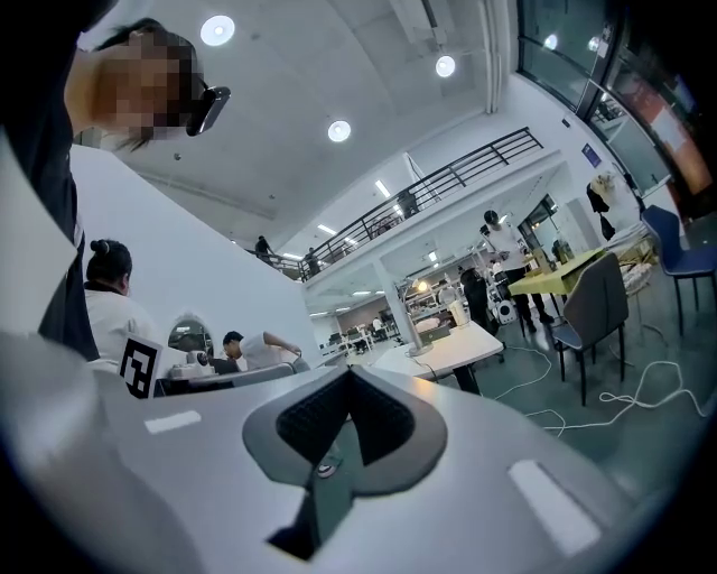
Can you estimate how far the surface at 369,320 is from the surface at 287,204? Measure in m. 5.90 m
How much more distant than the surface at 234,315 is the surface at 249,170? Measure in m. 2.12 m
Would the surface at 369,320 be more than 10 m from the camera in this shot? no
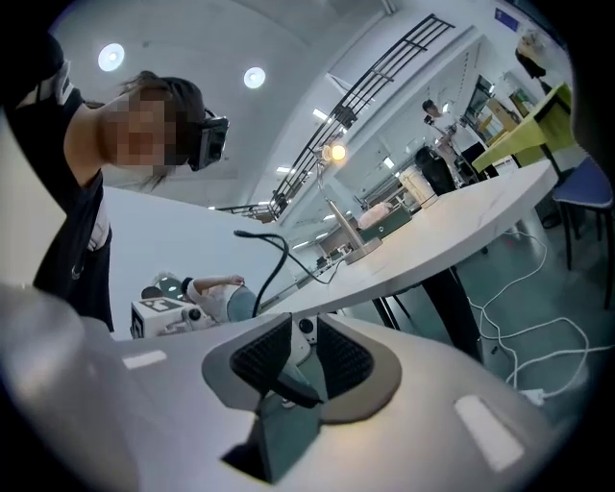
Can you estimate how far the surface at 389,250 is from the surface at 282,194? Measure in m. 4.93 m
How much more distant than the surface at 253,249 is the surface at 282,194? Measure in m. 2.63 m
Would the surface at 407,150 be more than 4 m from the camera in this shot? no
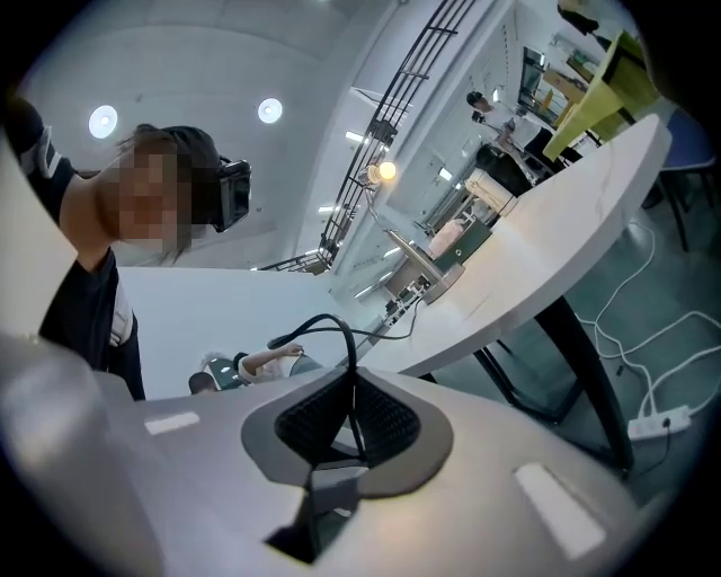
Can you estimate how far the surface at 275,149 is from the surface at 258,342? Measure in m. 4.64 m
How much more distant than the surface at 266,304 is the surface at 288,245? Measure in m. 4.28 m
Would the surface at 404,268 be more than 3.8 m from the camera in this shot? yes
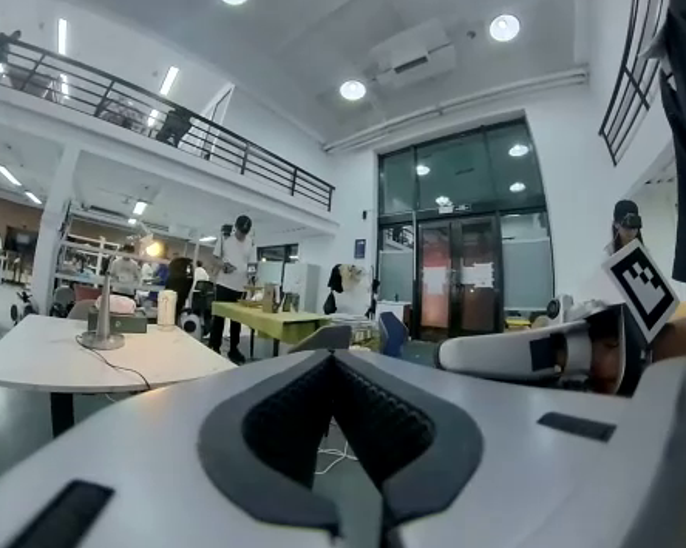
Can you estimate how far the surface at 479,324 is from the surface at 286,280? Measure in m. 4.34 m
Would the surface at 286,280 be more than 9 m from the camera in this shot? no
